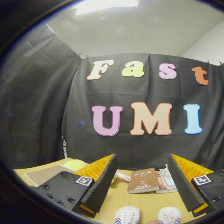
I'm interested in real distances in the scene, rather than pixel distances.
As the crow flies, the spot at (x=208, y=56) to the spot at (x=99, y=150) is two thousand nine millimetres.
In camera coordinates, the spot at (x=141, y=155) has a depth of eight hundred one millimetres.
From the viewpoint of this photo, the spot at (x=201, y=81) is seven hundred fourteen millimetres away.
